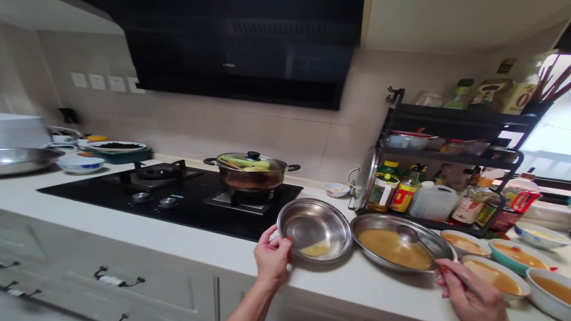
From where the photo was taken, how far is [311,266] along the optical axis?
0.404 metres

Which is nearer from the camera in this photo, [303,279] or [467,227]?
[303,279]

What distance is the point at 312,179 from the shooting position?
3.017 feet

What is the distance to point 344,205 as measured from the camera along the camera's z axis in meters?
0.733

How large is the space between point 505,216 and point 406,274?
53.1 cm

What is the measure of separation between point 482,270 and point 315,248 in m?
0.391

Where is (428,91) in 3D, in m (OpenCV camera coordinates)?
(0.464, -0.293, 0.594)

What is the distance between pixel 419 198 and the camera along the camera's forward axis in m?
0.608

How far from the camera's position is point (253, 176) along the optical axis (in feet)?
2.042

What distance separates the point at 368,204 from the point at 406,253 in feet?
0.865

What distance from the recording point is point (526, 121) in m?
0.520

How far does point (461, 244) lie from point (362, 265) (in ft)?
1.021

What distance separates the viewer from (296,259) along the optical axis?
0.416 metres

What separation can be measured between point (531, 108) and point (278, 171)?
83.4cm

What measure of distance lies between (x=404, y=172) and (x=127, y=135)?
1705 millimetres

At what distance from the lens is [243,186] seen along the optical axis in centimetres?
61.3

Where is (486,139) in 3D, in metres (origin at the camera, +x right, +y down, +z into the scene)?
(0.728, -0.099, 0.619)

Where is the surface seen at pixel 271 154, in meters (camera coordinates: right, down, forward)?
(-0.074, -0.040, 1.102)

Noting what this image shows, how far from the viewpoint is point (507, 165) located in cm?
52.4
